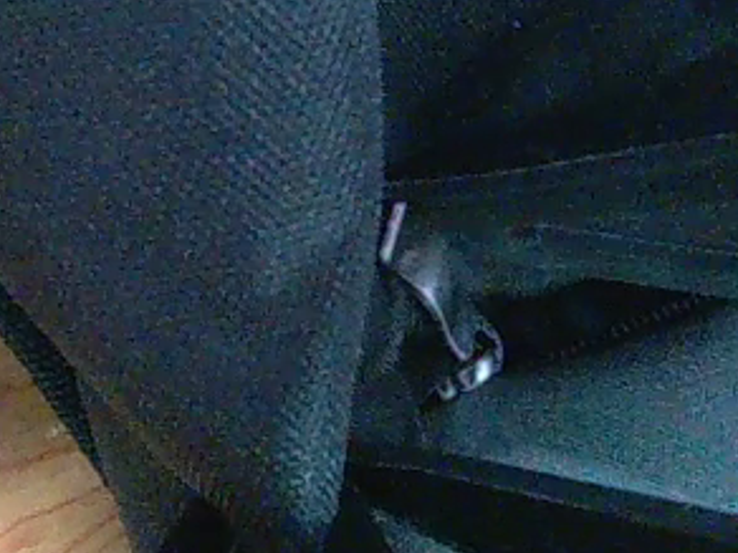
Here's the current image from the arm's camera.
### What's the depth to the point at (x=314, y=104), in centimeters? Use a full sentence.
The z-distance from the camera to the point at (x=314, y=104) is 6.9 cm.

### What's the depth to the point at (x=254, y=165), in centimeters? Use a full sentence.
The z-distance from the camera to the point at (x=254, y=165) is 6.8 cm.

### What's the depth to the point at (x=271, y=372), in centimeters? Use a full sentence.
The z-distance from the camera to the point at (x=271, y=372) is 7.2 cm.

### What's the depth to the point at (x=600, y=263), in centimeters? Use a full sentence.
The z-distance from the camera to the point at (x=600, y=263) is 11.2 cm.

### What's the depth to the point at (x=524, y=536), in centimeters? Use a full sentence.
The z-distance from the camera to the point at (x=524, y=536) is 8.8 cm.

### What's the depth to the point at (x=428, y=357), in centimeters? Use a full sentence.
The z-distance from the camera to the point at (x=428, y=357) is 12.7 cm.

